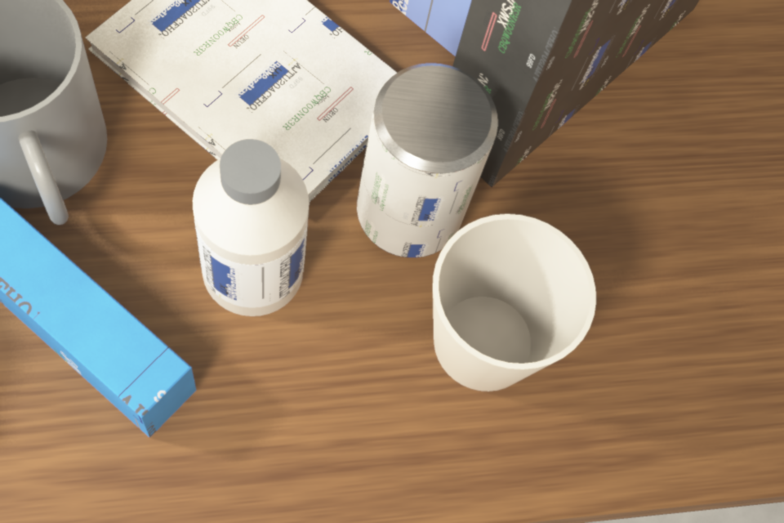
Input: does the point at column 85, row 279 sit closer to the lens than the book at pixel column 251, row 77 does
(Y/N)
Output: Y
Input: What depth does the camera see the point at column 358, row 13 at? A rough figure will do.
Output: 74 cm
Input: Say which is more distant from the camera: the bottle at pixel column 251, row 229 or the point at column 688, row 211.
Output: The point at column 688, row 211
Input: What's the distance from my viewpoint to the cup at pixel column 509, row 301? A rough figure will do.
Output: 66 cm
Input: Farther one, the point at column 363, row 145 or the point at column 67, row 350?
Output: The point at column 363, row 145
Input: What's the camera depth reading for the point at column 102, row 431? A rough figure will do.
Output: 61 cm
